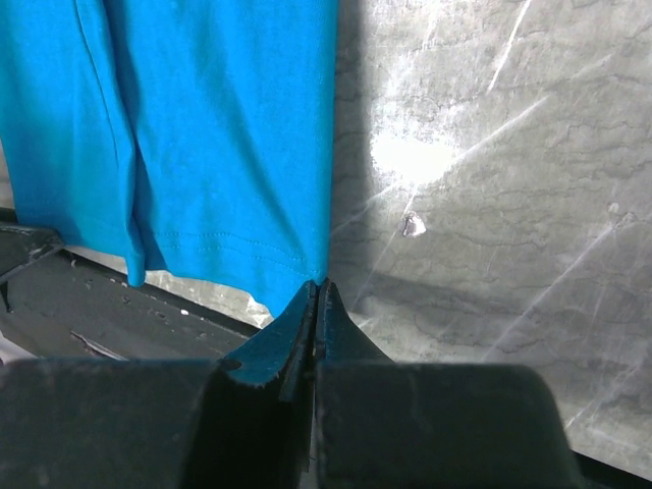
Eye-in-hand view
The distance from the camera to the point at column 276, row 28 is 0.127 m.
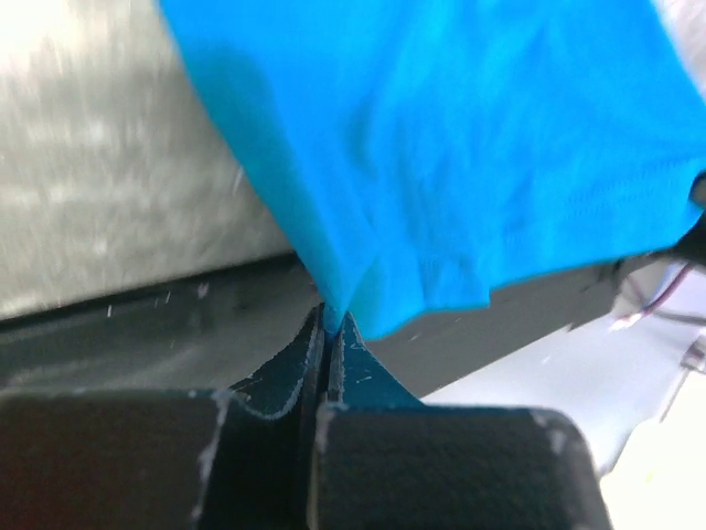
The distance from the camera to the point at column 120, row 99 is 0.129 m.
